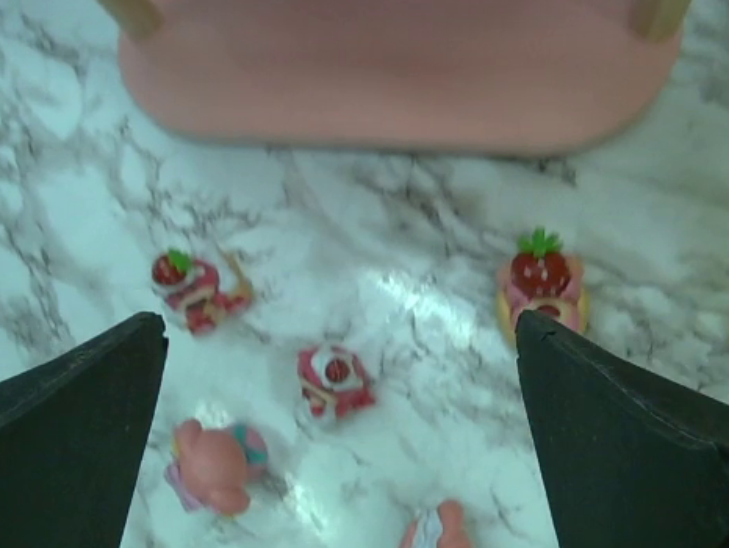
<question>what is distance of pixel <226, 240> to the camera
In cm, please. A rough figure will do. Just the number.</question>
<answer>43</answer>
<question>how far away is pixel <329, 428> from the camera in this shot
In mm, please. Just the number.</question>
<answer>387</answer>
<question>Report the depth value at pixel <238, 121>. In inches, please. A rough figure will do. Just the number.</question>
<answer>17</answer>
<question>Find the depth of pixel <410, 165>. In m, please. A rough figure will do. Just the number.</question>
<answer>0.42</answer>
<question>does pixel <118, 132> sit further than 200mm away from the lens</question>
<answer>Yep.</answer>
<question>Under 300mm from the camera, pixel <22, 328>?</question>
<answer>Nope.</answer>
